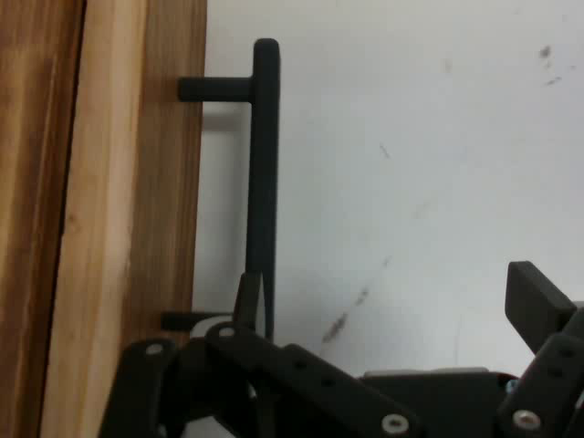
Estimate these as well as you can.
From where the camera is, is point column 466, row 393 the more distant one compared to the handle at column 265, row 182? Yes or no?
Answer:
No
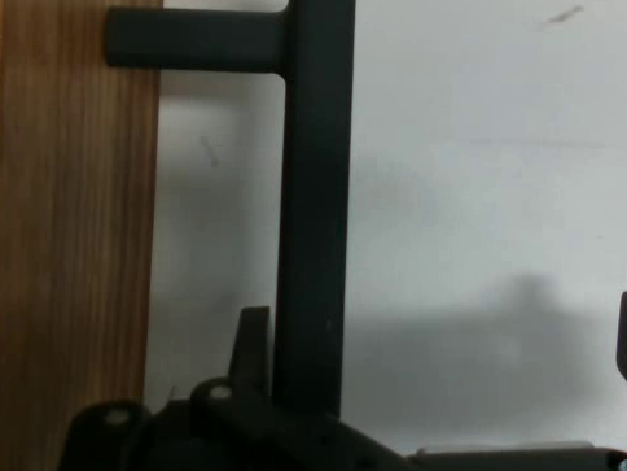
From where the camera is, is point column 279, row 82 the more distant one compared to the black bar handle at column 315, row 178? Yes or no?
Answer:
Yes
